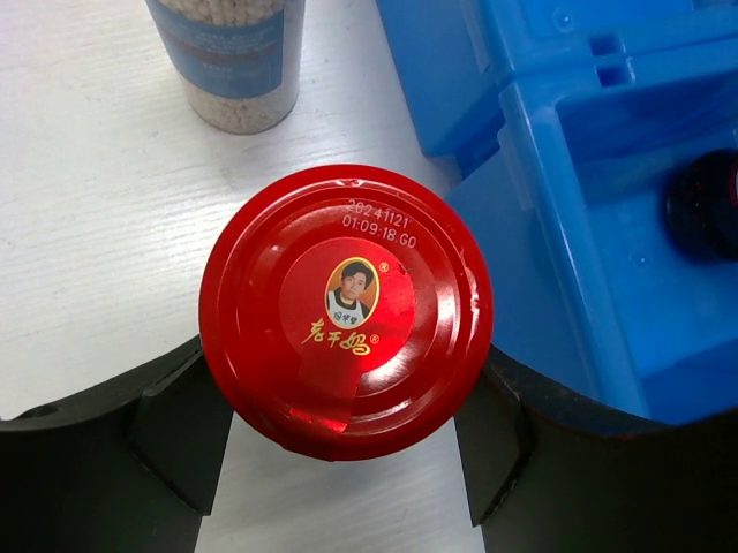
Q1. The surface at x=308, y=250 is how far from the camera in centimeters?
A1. 9.8 cm

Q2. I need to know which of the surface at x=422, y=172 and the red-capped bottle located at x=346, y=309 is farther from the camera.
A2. The surface at x=422, y=172

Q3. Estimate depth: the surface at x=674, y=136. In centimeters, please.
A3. 25.2 cm

